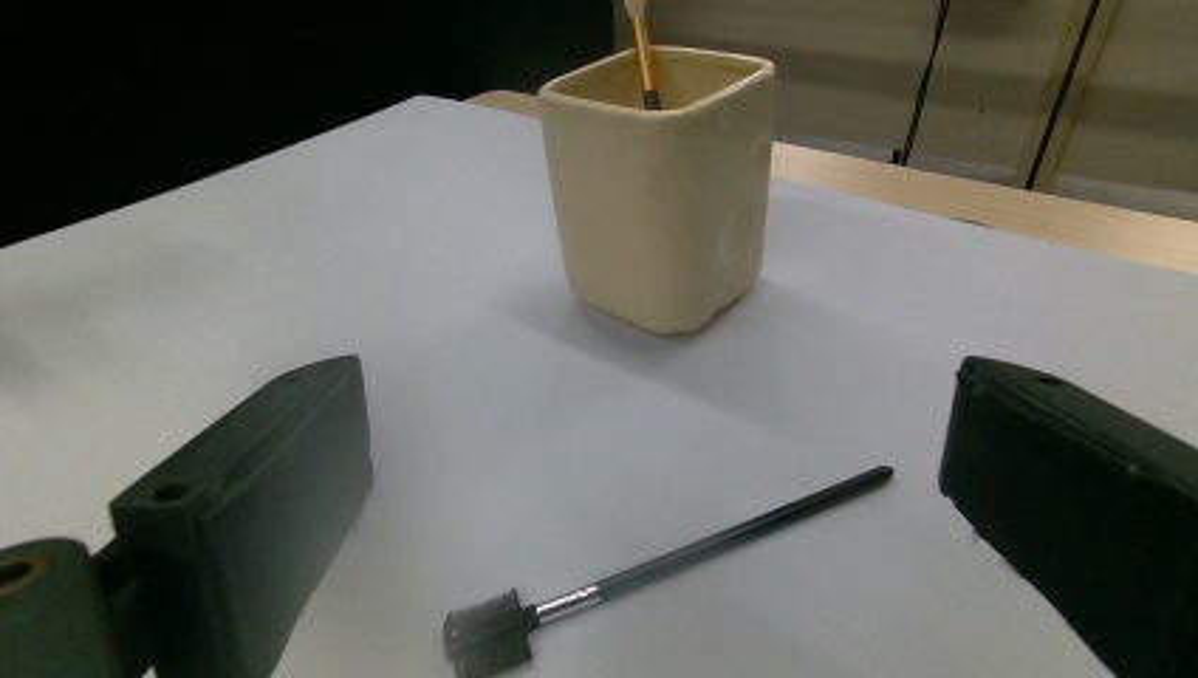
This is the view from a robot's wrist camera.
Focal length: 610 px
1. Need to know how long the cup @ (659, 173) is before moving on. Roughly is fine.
0.14 m.
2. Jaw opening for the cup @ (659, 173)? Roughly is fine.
0.10 m.
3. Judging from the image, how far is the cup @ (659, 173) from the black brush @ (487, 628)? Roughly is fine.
0.17 m.
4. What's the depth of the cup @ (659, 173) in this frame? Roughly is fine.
0.23 m.
